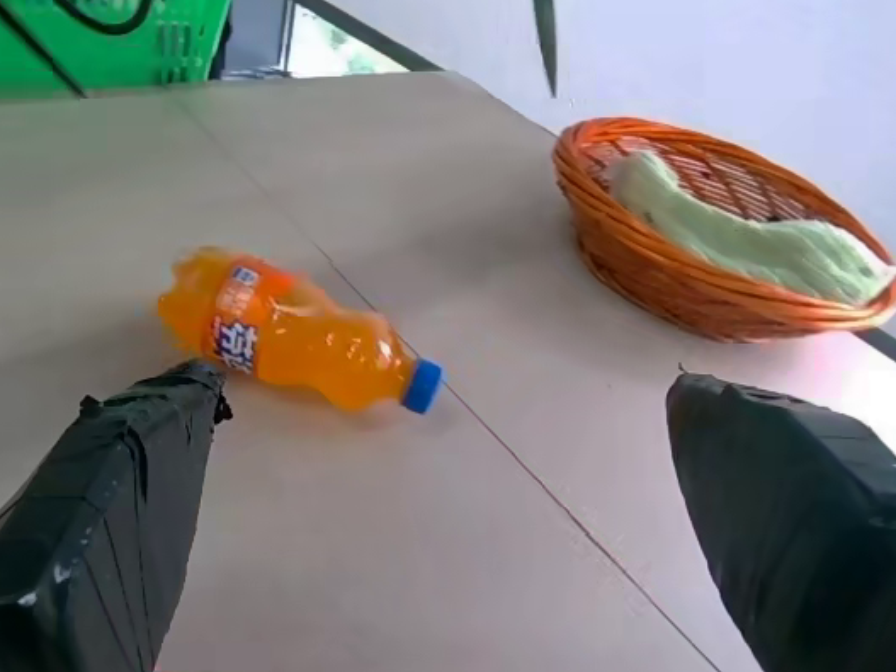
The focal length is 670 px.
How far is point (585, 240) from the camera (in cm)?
53.7
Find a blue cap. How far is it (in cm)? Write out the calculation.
Pixel: (425, 381)
Edge pixels: (413, 411), (433, 362)
Span in pixels = sqrt((433 - 413)^2 + (411 - 362)^2) = 53 px
Real span: about 2.9 cm
Distance = focal length * real span / span in pixels = 670 * 2.9 / 53 = 36.7 cm
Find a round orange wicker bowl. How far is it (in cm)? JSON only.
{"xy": [713, 301], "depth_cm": 47.5}
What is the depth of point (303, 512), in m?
0.319
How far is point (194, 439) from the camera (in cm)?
9.0
